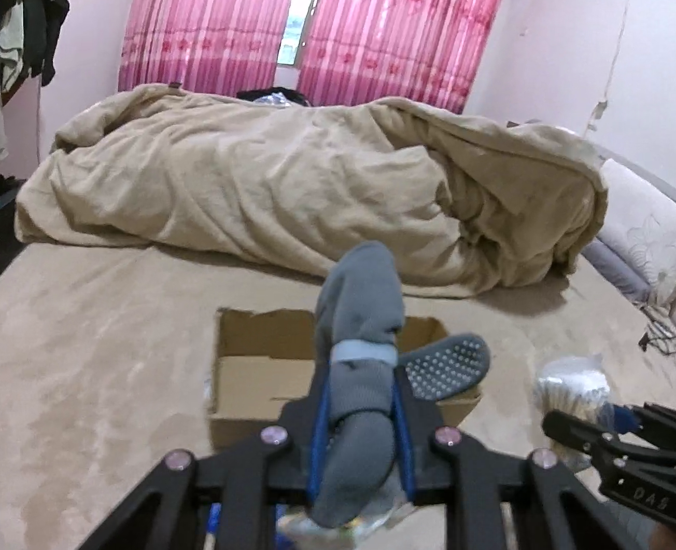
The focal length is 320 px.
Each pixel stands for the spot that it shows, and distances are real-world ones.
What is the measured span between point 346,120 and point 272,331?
50.3 centimetres

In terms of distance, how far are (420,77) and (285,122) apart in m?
2.342

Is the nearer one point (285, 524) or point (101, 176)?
point (285, 524)

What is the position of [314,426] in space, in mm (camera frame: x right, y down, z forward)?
(-7, 42, 82)

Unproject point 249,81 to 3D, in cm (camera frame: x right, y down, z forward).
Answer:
(-73.5, -157.0, 216.0)

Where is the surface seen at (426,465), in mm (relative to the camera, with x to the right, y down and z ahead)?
(21, 47, 66)

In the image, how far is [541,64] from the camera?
1.699 m

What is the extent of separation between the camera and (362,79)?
231.3 cm

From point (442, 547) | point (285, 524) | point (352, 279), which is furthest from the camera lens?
point (442, 547)

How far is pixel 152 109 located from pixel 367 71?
2.271m

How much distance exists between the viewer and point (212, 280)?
439 millimetres

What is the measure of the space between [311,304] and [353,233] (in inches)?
4.66

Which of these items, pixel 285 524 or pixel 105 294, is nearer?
pixel 285 524

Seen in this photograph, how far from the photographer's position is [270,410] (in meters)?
0.286

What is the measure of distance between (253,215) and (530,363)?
1.607 feet

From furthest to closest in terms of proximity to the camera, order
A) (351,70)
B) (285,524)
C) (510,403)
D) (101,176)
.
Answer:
(351,70) → (101,176) → (510,403) → (285,524)

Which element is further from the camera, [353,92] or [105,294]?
[353,92]

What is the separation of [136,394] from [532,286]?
31.78 inches

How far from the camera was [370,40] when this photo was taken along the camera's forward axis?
2.101 m

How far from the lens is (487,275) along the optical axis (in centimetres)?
57.2

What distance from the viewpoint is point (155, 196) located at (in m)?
0.421

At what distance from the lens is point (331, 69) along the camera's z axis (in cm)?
222.8

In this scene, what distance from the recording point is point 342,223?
18.03 inches
